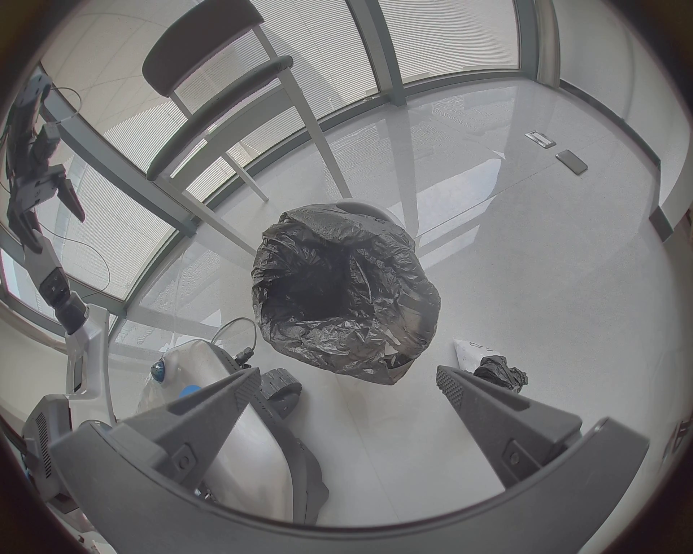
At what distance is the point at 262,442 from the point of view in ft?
0.603

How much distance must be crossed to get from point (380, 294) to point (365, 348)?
60 mm

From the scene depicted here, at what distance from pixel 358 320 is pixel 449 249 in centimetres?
34.7

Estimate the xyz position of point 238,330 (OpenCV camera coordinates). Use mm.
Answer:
(-355, 176, 551)

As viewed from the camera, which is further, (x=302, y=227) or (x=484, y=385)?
(x=302, y=227)

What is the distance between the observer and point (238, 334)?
546 mm

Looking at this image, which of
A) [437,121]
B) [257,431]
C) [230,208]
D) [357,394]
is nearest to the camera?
[257,431]

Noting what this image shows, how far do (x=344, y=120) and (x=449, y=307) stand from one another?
3.571 ft

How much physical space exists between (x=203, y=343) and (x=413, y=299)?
1.243 feet

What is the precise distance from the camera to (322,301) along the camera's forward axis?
0.324 metres

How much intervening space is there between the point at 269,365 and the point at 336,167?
0.544 meters

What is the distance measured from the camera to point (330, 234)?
0.204 metres

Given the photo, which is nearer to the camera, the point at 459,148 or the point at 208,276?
the point at 459,148

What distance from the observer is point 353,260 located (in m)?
0.250

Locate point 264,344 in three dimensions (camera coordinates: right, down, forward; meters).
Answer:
(-0.239, 0.194, 0.499)

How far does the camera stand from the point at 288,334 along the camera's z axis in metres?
0.215

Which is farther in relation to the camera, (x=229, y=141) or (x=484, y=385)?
(x=229, y=141)

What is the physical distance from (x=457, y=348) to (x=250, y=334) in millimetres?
557

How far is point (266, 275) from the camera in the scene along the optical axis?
0.274 metres

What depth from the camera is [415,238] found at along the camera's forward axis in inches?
18.40

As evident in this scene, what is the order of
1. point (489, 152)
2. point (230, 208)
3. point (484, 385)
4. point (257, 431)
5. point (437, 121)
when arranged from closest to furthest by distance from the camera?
point (484, 385) → point (257, 431) → point (489, 152) → point (437, 121) → point (230, 208)

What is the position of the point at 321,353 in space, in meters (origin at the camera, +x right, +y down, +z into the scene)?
(-0.025, 0.077, 0.181)

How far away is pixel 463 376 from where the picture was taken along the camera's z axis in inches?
2.91
